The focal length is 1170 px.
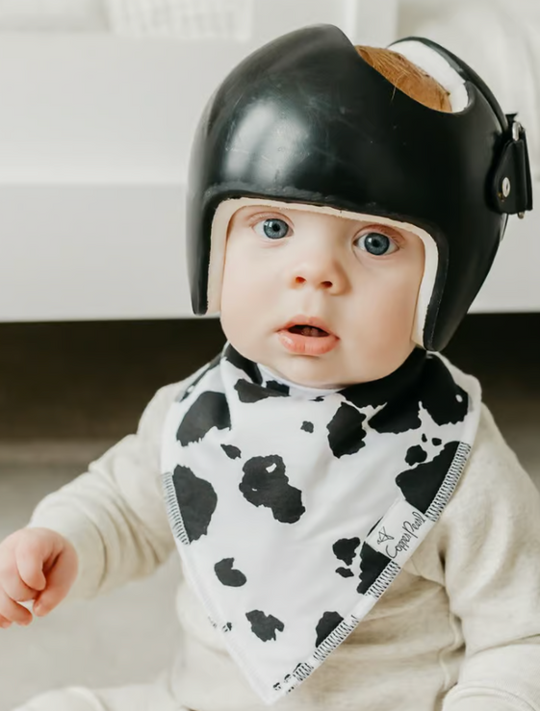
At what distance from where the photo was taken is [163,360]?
60.9 inches

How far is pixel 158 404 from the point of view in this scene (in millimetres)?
697

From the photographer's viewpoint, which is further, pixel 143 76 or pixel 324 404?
pixel 143 76

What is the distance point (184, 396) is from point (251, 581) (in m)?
0.12

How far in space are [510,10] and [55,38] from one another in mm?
456

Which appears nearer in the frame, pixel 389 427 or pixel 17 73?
pixel 389 427

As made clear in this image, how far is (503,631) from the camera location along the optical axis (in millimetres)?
586

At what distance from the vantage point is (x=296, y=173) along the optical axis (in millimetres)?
530

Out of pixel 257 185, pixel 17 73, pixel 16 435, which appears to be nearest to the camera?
pixel 257 185

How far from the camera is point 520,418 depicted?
1375mm

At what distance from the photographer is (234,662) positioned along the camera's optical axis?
24.6 inches

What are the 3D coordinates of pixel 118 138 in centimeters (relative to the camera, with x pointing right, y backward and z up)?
(-13, -105, 19)

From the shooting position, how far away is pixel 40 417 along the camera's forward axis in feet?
4.36

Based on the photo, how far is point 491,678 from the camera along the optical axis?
57 centimetres

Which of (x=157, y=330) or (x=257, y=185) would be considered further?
(x=157, y=330)

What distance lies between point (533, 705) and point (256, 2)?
0.68 meters

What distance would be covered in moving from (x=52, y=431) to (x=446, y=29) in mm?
593

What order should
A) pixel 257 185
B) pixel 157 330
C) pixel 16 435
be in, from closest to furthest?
pixel 257 185 → pixel 16 435 → pixel 157 330

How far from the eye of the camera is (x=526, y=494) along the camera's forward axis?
2.01 feet

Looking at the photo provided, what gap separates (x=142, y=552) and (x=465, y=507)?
0.68 feet

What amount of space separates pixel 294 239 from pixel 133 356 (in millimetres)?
1023

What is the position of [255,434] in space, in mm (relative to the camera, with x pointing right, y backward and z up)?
(-8, -615, -42)

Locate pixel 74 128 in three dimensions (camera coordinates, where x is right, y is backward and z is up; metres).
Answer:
(-0.17, -1.04, 0.20)
